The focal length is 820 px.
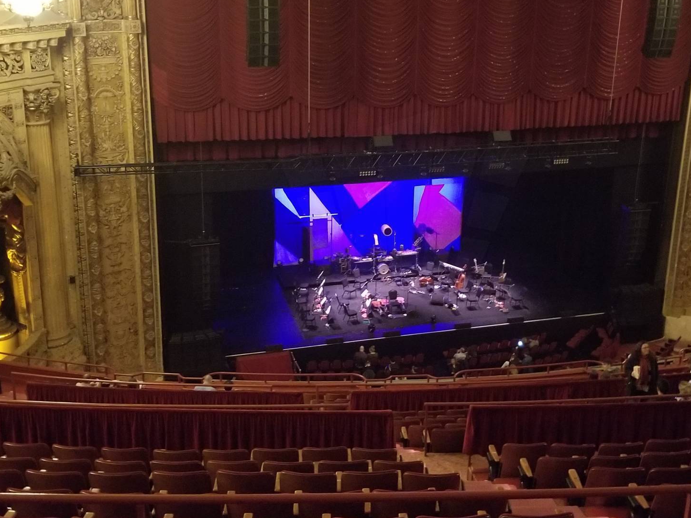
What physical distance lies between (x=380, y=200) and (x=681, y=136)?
20.2ft

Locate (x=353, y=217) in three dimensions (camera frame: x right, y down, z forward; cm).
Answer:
(17, -87, 1714)

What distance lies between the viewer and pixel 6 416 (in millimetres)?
7484

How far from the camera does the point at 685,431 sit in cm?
755

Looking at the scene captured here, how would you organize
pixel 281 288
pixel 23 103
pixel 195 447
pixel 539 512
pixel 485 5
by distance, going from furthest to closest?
1. pixel 281 288
2. pixel 485 5
3. pixel 23 103
4. pixel 195 447
5. pixel 539 512

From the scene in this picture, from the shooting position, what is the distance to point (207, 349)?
559 inches

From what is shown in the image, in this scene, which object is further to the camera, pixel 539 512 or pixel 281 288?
pixel 281 288

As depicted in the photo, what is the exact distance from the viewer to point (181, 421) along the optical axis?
25.0 feet

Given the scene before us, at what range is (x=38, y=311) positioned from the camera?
1246 centimetres

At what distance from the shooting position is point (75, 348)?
1304cm

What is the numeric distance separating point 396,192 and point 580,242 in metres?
4.07

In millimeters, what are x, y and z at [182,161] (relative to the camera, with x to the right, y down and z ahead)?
(-2639, -1590, 13445)

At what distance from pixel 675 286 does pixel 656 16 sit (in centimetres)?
542

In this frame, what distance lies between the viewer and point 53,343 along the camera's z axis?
12.7m

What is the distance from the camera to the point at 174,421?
7617mm

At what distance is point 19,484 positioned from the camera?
572cm

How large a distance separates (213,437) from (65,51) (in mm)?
6898

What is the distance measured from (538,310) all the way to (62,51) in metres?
9.88

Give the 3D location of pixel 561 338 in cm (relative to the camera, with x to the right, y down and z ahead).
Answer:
(430, 158, 1616)

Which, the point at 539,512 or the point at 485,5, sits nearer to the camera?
the point at 539,512

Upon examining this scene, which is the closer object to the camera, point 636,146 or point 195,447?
point 195,447

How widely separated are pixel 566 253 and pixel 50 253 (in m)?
10.5

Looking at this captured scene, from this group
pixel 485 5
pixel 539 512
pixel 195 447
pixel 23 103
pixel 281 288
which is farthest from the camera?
pixel 281 288
